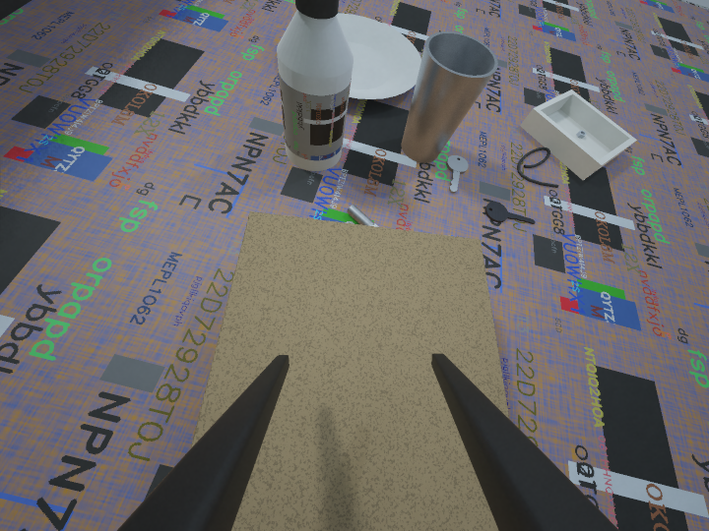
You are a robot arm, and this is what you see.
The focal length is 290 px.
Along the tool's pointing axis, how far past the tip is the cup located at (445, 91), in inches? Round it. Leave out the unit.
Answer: 7
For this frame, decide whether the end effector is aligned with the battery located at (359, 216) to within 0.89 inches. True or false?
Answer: False
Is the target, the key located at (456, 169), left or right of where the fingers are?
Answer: right
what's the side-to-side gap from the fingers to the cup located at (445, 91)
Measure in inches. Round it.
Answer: right: 3
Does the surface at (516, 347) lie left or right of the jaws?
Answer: right
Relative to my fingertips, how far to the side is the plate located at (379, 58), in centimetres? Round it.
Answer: right: 3
